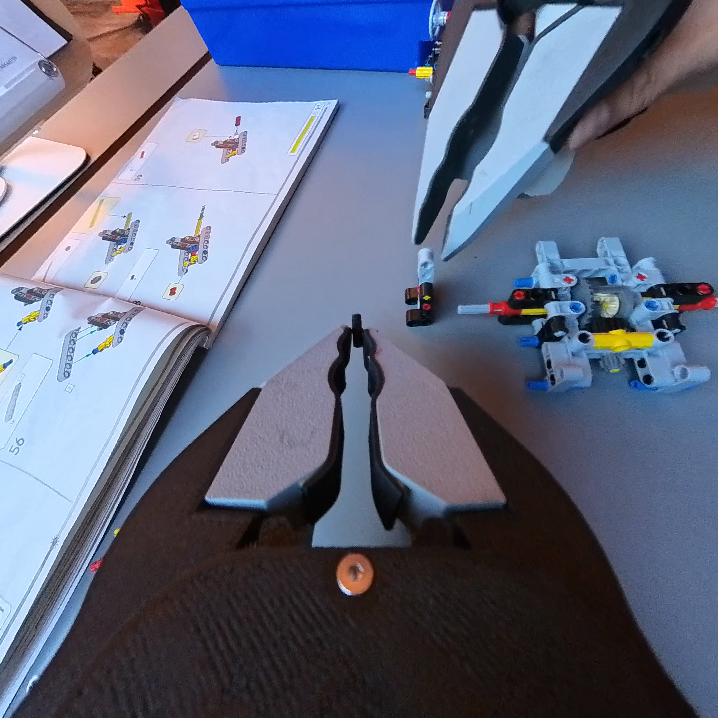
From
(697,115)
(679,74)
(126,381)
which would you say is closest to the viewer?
(679,74)

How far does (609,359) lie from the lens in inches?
5.69

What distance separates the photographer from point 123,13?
2.419 meters

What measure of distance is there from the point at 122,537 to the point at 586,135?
0.216 m

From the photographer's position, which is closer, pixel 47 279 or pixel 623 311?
pixel 623 311

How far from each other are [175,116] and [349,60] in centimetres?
19.3

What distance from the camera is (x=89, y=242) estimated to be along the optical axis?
0.264 meters

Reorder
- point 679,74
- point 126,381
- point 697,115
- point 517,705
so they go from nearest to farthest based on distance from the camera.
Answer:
point 517,705 → point 679,74 → point 126,381 → point 697,115

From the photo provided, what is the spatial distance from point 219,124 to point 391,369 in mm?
356

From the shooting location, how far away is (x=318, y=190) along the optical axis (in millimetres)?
254

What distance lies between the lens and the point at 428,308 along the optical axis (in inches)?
6.75

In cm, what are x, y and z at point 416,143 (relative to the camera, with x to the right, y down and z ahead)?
(4.9, -18.1, 25.7)

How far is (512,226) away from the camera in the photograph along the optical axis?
8.07 inches

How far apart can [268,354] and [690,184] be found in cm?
28.9

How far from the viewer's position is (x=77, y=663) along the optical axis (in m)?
0.044

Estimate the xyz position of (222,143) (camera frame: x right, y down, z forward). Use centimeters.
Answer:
(-13.2, -20.9, 29.8)

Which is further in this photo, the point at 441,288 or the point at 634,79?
the point at 441,288

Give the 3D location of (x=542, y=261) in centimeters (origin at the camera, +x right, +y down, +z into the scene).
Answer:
(10.4, -5.5, 17.3)

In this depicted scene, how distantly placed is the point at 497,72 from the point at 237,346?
0.197 meters

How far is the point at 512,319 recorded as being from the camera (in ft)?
0.551

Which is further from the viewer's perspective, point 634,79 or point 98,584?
point 634,79

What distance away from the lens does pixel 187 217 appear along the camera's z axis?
258 millimetres
